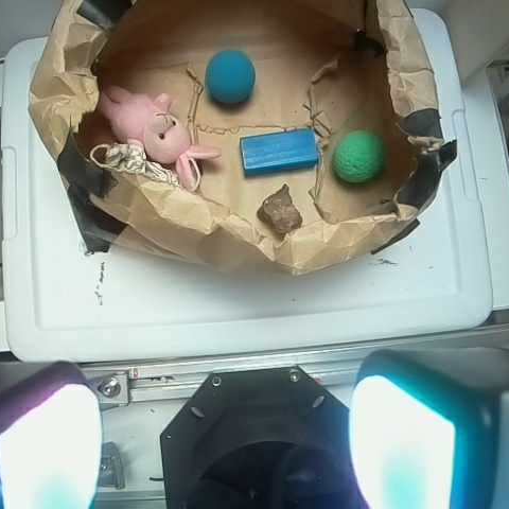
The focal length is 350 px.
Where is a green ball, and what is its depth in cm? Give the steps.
Location: (360, 155)
Opposite edges: (358, 130), (358, 182)
Span in the image = 182 - 130 = 52 px
Actual span ≈ 4.0 cm
Depth = focal length * actual span / span in the image = 350 * 4.0 / 52 = 26.9 cm
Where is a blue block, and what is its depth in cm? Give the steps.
Location: (279, 151)
Opposite edges: (242, 157), (316, 146)
Span in the image = sqrt((316 - 242)^2 + (157 - 146)^2) = 75 px
Actual span ≈ 6.1 cm
Depth = focal length * actual span / span in the image = 350 * 6.1 / 75 = 28.5 cm
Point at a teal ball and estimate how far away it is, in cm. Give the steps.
Location: (231, 76)
Opposite edges: (230, 50), (230, 105)
Span in the image = 105 - 50 = 55 px
Actual span ≈ 4.3 cm
Depth = focal length * actual span / span in the image = 350 * 4.3 / 55 = 27.4 cm
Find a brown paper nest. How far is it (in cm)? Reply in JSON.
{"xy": [209, 229], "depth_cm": 18.9}
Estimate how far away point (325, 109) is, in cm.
29.9
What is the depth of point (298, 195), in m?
0.294
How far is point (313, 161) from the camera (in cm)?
28.7
